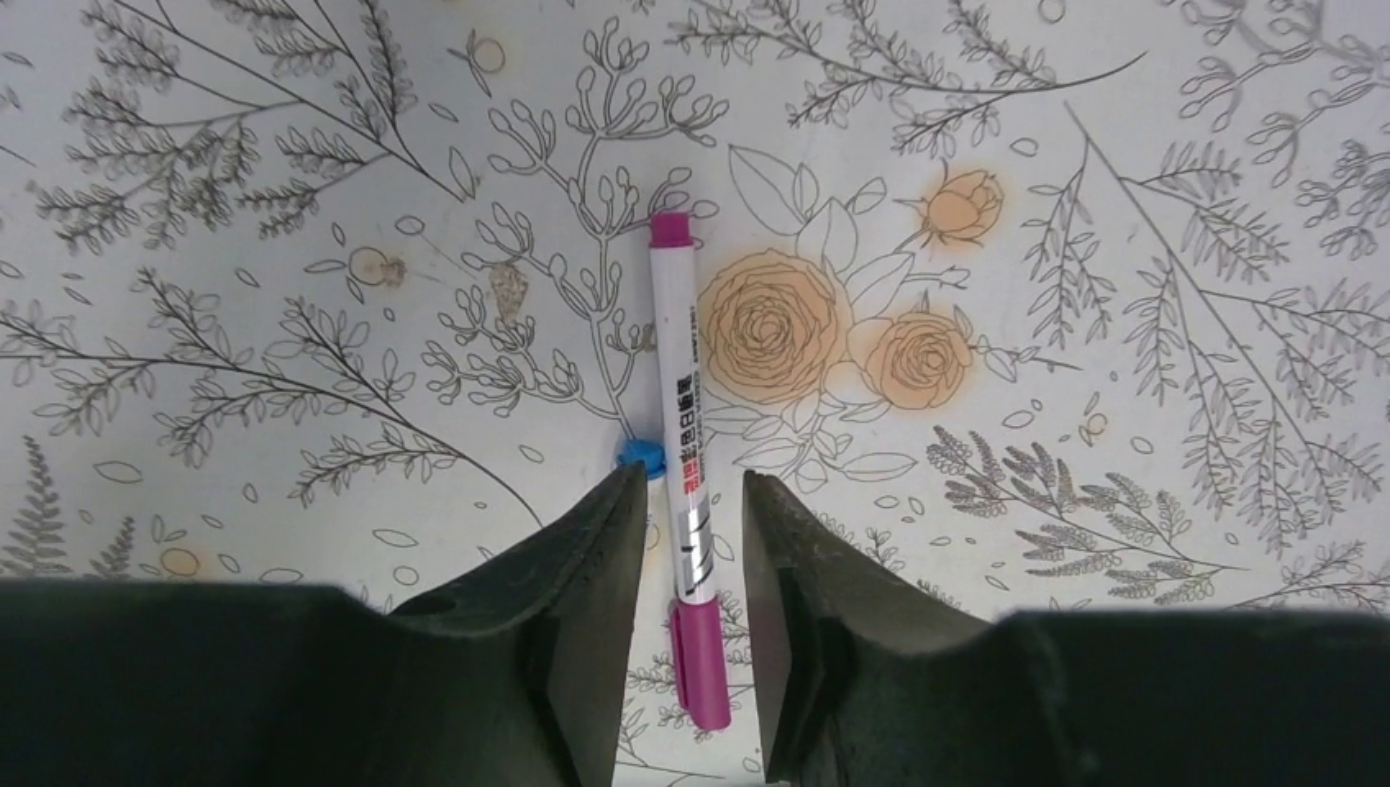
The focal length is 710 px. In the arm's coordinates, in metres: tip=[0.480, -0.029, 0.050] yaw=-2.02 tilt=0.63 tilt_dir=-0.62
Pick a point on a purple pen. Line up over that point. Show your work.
Purple pen: at (697, 635)
Where the gripper would land: (676, 450)
Gap right in the picture: about 0.006 m
Gap up in the picture: about -0.054 m
Picture right, in the arm's axes = (cos(yaw), sin(yaw)) = (cos(-2.02), sin(-2.02)) = (-0.434, -0.901)
Picture up, in the arm's axes = (-sin(yaw), cos(yaw)) = (0.901, -0.434)
Move = gap right * picture right + gap up * picture up = 0.006 * (-0.434, -0.901) + (-0.054) * (0.901, -0.434) = (-0.051, 0.018) m
Target = tip + move = (0.480, -0.029) + (-0.051, 0.018) = (0.429, -0.011) m
Length of the move = sqrt((-0.051)^2 + 0.018^2) = 0.054 m
Lined up before the move (within 0.02 m)? 0.054 >= 0.02, so no
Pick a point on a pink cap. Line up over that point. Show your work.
Pink cap: at (667, 222)
Where the gripper would land: (676, 450)
Gap right in the picture: about -0.002 m
Gap up in the picture: about 0.055 m
Picture right, in the arm's axes = (cos(yaw), sin(yaw)) = (cos(-2.02), sin(-2.02)) = (-0.434, -0.901)
Picture up, in the arm's axes = (-sin(yaw), cos(yaw)) = (0.901, -0.434)
Move = gap right * picture right + gap up * picture up = -0.002 * (-0.434, -0.901) + 0.055 * (0.901, -0.434) = (0.050, -0.022) m
Target = tip + move = (0.480, -0.029) + (0.050, -0.022) = (0.530, -0.051) m
Length of the move = sqrt(0.050^2 + (-0.022)^2) = 0.055 m
Lined up before the move (within 0.02 m)? 0.055 >= 0.02, so no
